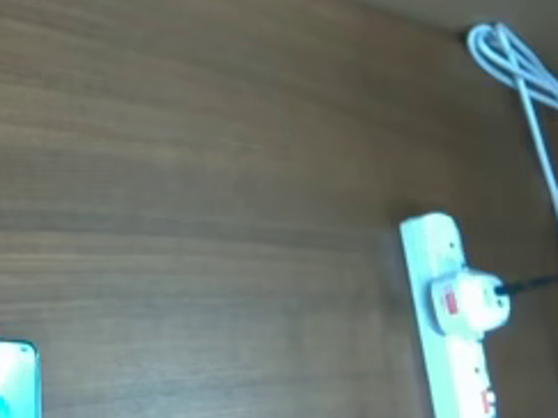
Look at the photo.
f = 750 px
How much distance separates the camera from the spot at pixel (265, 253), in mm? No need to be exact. 546mm
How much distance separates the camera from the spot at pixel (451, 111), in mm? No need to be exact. 804mm
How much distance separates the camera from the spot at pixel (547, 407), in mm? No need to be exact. 777mm
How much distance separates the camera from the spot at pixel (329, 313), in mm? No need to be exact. 580mm
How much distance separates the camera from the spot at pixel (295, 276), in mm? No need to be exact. 563mm
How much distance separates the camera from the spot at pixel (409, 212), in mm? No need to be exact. 698mm
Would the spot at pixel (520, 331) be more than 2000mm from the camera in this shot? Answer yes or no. no
